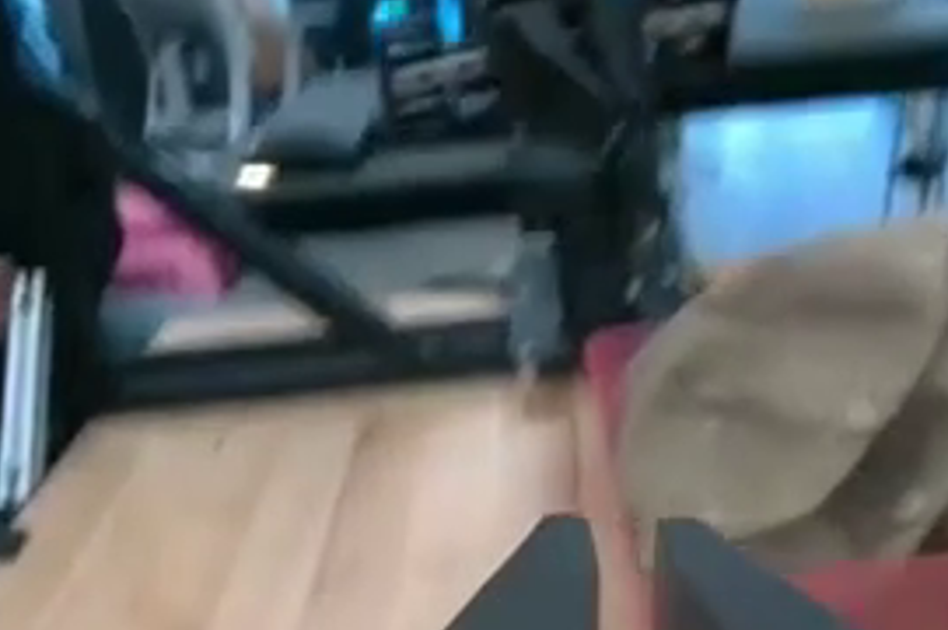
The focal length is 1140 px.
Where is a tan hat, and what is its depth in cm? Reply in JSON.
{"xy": [844, 428], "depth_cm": 45.5}
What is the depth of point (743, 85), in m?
1.06
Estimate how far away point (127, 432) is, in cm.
76.7
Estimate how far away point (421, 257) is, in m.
1.04
